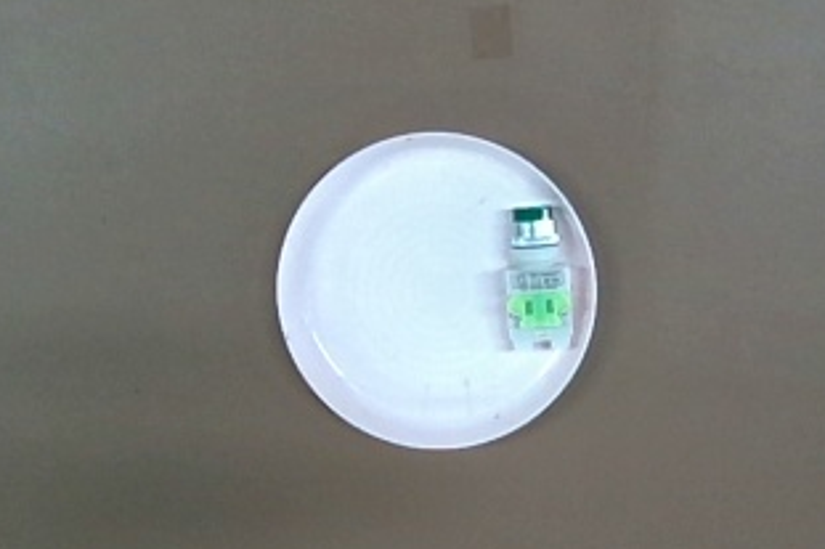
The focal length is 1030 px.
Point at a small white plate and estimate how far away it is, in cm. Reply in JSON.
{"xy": [393, 261], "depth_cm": 60.6}
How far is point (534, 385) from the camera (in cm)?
61.5
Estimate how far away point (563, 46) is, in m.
0.59
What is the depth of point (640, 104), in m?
0.59
